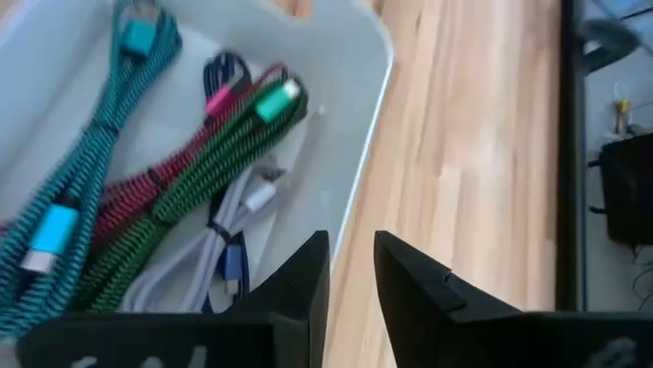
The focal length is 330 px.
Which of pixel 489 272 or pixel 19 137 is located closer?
pixel 19 137

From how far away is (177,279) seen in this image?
15.2 cm

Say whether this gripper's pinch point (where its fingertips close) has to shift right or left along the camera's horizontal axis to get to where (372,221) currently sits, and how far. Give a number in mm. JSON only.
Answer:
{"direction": "right", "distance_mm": 23}

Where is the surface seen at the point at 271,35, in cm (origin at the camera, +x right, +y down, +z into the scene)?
(-2.9, -8.4, 18.3)

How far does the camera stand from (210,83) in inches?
6.95

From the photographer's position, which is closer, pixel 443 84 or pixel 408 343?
pixel 408 343

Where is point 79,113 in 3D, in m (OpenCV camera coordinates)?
(-0.123, -0.036, 0.164)

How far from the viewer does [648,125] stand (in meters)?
2.334

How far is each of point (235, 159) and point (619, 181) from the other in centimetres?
240.5

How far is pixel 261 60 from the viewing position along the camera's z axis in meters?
0.200

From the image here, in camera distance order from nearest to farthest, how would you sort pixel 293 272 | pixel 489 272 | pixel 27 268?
pixel 293 272 → pixel 27 268 → pixel 489 272

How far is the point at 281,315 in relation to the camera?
0.184ft

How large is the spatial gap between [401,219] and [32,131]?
21.9 cm

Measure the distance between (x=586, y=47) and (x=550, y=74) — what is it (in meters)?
0.066

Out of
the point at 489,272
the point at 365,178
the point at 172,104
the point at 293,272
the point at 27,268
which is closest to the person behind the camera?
the point at 293,272

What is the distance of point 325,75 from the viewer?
192mm

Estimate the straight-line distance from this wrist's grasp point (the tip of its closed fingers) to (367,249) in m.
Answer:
0.120

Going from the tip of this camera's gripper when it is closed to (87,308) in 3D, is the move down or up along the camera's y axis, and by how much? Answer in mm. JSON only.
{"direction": "down", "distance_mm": 29}

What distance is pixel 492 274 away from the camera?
0.899 ft

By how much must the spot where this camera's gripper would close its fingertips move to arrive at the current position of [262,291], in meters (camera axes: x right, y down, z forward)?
(-0.023, 0.002, -0.044)

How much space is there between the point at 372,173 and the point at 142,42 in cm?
15.8

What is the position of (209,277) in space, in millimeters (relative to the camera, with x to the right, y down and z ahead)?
(-52, 41, 150)

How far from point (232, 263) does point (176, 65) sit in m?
0.117

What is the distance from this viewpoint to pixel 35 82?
145 mm

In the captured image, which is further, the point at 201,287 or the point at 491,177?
the point at 491,177

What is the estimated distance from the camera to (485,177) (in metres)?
0.291

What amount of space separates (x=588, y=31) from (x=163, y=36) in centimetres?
45.0
